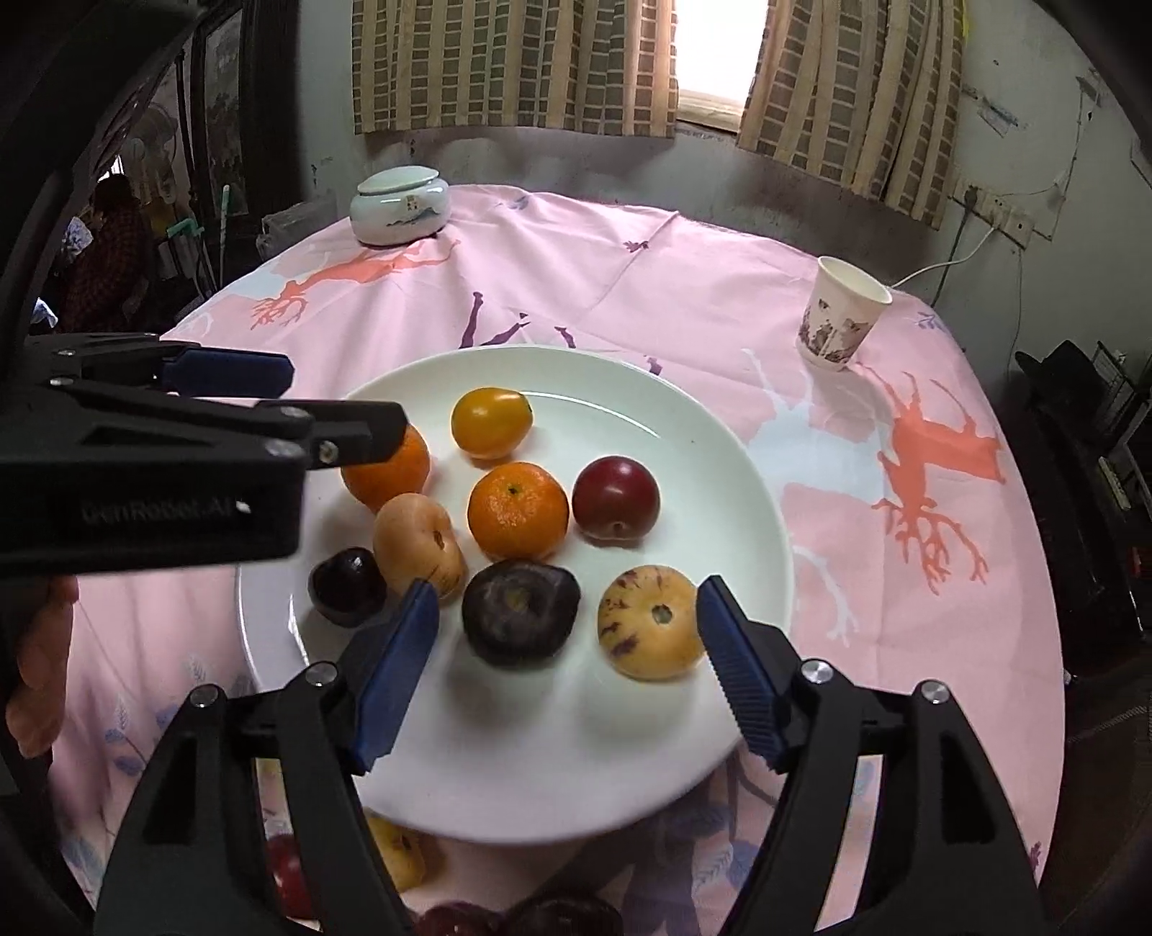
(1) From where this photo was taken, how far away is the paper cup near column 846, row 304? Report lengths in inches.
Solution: About 11.1 in from the camera.
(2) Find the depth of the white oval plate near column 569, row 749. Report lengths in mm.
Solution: The camera is 149 mm from the white oval plate near column 569, row 749.
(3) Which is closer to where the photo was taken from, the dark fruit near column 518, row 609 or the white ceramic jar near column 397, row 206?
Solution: The nearer one is the dark fruit.
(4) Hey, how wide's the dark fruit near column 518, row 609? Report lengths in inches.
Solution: roughly 1.8 in
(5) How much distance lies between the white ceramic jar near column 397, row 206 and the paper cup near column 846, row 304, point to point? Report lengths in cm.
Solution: About 48.8 cm.
